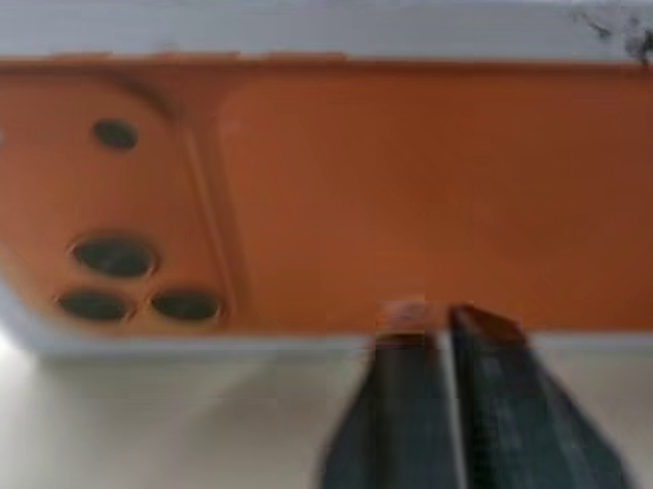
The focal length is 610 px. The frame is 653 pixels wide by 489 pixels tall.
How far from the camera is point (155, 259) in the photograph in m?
0.108

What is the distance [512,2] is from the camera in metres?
0.069

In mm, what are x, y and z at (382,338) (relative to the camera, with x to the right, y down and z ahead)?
(7, 12, 80)

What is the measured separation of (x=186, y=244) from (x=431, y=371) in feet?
0.165

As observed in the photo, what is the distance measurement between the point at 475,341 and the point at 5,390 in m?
0.113

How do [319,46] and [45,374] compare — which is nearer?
[319,46]

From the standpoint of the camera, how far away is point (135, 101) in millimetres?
81

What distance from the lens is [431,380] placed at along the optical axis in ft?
0.229

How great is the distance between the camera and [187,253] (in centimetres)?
10.5

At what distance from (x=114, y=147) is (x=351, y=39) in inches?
1.46

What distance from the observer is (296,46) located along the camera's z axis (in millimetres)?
74

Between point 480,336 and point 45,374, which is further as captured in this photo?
point 45,374

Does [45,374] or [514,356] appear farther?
[45,374]

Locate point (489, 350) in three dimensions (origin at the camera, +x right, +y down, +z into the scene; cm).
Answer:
(2.1, 1.3, 7.5)

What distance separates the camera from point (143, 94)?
8.0 cm

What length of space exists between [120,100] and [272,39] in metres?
0.022

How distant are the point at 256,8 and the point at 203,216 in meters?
0.036

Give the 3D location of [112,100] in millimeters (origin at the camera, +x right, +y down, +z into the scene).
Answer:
(-27, -19, 82)

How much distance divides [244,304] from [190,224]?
0.025 metres

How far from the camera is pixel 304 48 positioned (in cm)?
7.4

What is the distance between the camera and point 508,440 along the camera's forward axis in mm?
62
